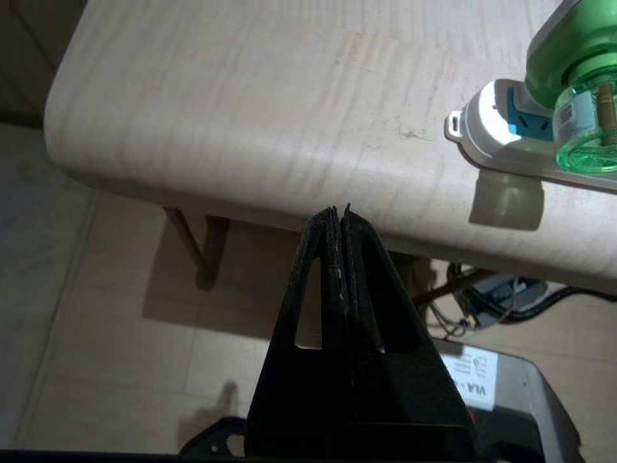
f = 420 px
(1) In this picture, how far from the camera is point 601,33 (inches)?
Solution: Approximately 7.8 in
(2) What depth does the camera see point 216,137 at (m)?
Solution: Approximately 0.269 m
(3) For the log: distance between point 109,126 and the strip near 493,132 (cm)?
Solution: Approximately 24.2 cm
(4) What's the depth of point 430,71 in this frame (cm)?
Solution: Approximately 30.2 cm
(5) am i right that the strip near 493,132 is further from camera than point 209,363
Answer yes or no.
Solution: No
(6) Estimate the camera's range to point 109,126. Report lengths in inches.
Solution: Approximately 10.5 in
